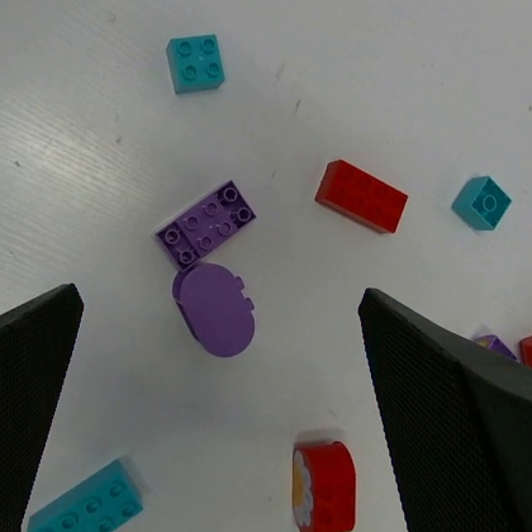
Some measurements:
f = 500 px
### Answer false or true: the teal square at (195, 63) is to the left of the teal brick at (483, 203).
True.

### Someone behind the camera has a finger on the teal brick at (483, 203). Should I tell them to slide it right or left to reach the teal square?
Left.

